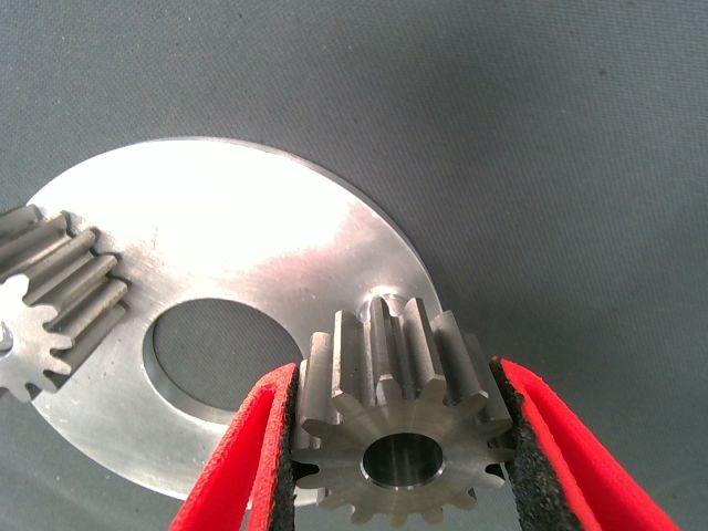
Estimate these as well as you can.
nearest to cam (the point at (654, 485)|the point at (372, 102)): The point at (372, 102).
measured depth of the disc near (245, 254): 113 mm.
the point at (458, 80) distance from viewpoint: 98 mm.
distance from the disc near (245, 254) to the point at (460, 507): 78 mm.
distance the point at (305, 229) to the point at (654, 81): 89 mm.
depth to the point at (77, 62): 98 mm.
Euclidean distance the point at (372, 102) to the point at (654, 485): 176 mm.
